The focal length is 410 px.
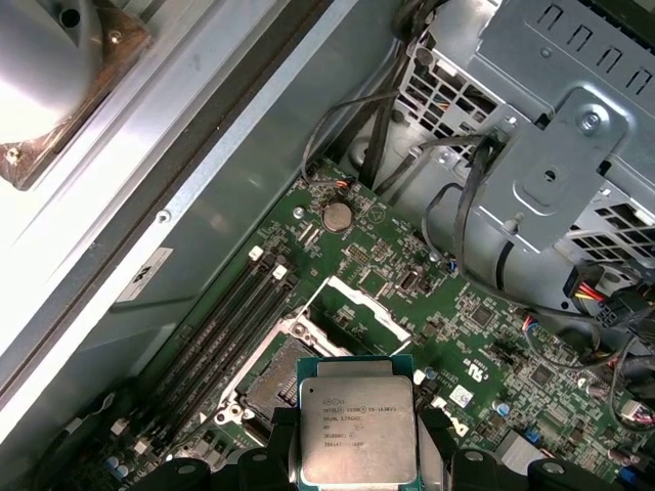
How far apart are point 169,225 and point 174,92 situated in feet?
0.709

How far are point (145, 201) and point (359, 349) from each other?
0.188m

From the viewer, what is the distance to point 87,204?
1.009 ft

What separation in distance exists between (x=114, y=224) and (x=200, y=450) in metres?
0.202

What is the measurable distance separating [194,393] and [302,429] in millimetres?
166

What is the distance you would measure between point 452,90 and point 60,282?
21.7 centimetres

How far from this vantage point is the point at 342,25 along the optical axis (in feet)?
0.583

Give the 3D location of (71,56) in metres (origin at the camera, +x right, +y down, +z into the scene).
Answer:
(-0.179, -0.136, 0.280)

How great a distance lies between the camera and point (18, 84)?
26.3 cm

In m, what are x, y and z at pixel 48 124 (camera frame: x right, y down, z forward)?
(-0.206, -0.093, 0.295)

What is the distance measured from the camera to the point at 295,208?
11.39 inches

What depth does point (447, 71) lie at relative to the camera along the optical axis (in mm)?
220

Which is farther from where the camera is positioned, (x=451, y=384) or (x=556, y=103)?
(x=451, y=384)

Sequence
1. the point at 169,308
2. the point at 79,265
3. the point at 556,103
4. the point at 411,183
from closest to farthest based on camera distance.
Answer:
the point at 79,265
the point at 556,103
the point at 169,308
the point at 411,183

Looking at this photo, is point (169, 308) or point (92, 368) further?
point (169, 308)

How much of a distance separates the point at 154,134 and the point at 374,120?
0.556 ft

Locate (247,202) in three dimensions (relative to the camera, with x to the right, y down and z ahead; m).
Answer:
(-0.047, -0.029, 0.236)

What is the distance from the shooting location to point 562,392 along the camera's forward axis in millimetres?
280

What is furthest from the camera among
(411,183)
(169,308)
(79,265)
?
(411,183)

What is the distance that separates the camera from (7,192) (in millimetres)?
307

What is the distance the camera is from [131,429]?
26.9cm

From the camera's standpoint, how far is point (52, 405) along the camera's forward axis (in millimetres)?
200

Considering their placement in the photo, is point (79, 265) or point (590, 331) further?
point (590, 331)
